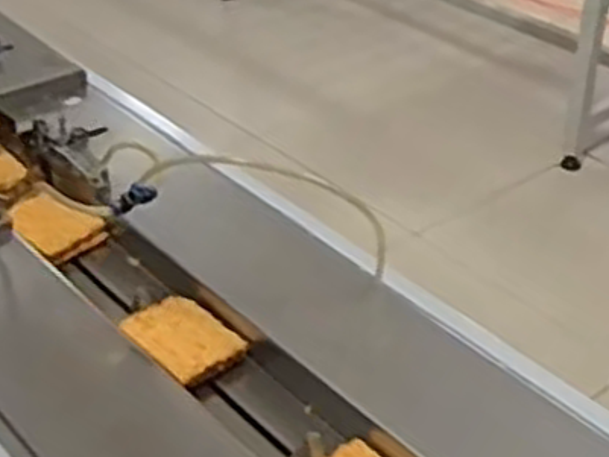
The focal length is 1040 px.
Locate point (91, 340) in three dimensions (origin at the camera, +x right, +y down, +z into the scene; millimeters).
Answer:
(-192, 102, 939)

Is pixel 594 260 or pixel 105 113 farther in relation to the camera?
pixel 594 260

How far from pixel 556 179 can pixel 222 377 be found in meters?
2.015

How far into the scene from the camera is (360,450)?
29.40 inches

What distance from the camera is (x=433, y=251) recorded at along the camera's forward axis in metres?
2.138

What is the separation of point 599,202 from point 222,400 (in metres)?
2.024

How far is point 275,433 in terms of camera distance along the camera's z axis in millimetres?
803

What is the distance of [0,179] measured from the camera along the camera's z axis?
109.1cm

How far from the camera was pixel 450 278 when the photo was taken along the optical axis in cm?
208.9

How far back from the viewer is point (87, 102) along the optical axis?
1160 mm

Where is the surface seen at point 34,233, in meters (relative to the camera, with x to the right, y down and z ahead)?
(-0.251, 0.005, 0.967)

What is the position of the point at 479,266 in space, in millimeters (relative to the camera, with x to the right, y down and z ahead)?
(365, 80, 2162)

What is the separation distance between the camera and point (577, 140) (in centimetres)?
265.9

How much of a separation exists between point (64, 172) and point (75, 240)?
0.116m

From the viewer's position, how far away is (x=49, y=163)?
1.074m

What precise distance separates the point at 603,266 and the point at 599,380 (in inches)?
19.14

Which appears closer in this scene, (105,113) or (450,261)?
(105,113)

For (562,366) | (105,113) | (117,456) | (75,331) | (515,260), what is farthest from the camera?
(515,260)

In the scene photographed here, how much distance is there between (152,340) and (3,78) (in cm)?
46.9

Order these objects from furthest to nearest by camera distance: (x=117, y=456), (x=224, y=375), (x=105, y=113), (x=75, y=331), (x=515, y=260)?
(x=515, y=260), (x=105, y=113), (x=75, y=331), (x=224, y=375), (x=117, y=456)

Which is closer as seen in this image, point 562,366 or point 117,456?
point 117,456

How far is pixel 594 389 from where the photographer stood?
190.2 centimetres

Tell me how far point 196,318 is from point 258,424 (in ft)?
0.374
